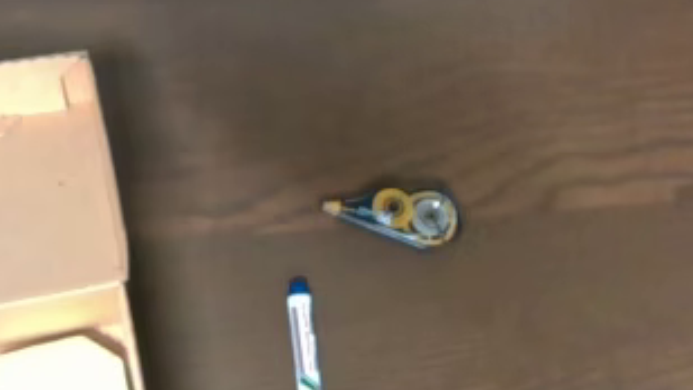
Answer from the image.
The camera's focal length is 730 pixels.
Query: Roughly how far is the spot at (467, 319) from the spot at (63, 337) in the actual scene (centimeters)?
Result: 27.1
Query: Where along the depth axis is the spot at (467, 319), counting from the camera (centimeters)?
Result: 51.9
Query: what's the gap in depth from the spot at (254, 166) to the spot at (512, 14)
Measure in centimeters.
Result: 9.9
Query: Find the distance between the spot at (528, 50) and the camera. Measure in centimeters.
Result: 61.0
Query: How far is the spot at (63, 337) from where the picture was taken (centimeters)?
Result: 43.7
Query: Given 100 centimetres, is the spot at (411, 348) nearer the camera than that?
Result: Yes
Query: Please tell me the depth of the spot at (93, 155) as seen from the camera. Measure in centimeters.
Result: 41.6
